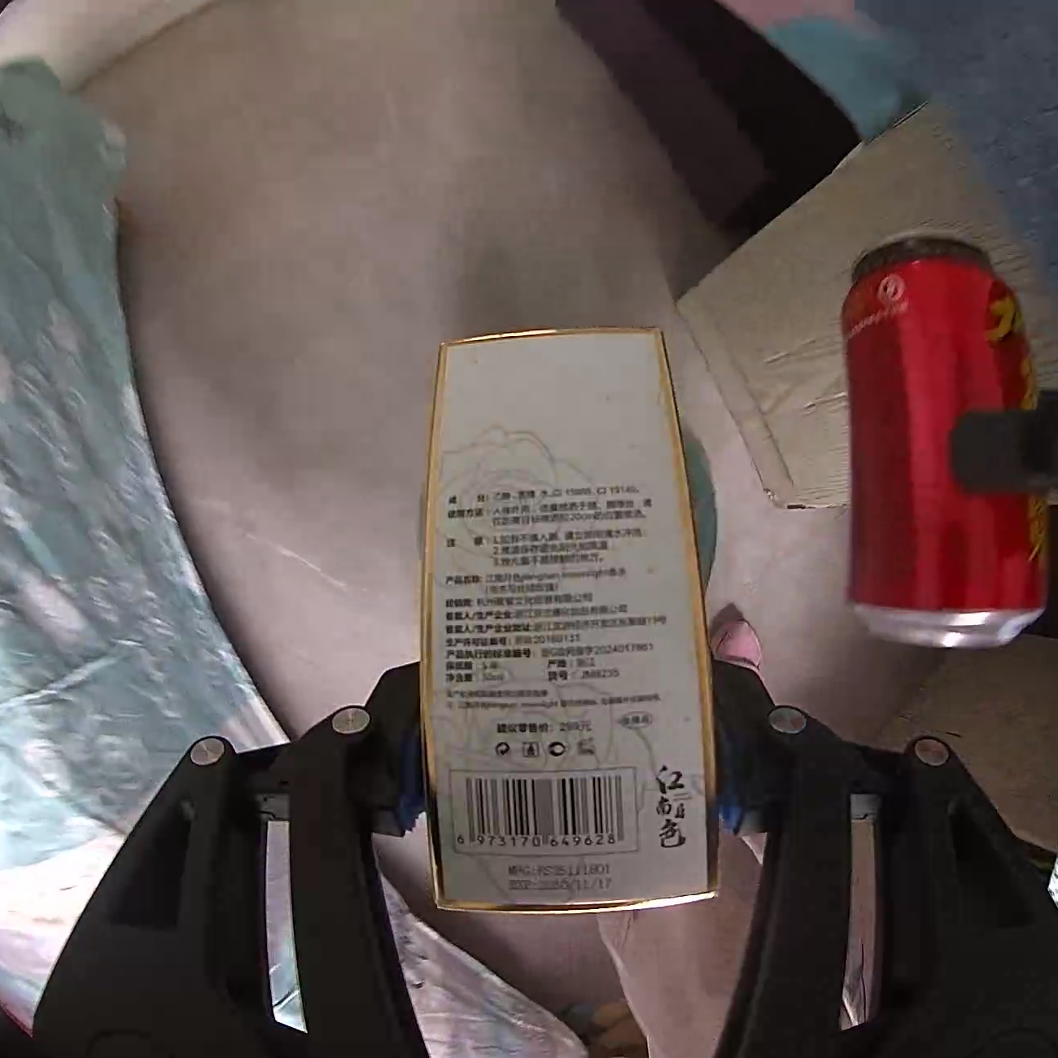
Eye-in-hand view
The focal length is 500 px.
The real-world width of the tall white box is close to 4.9 cm.
The range from the camera to the tall white box is 8.7 cm.
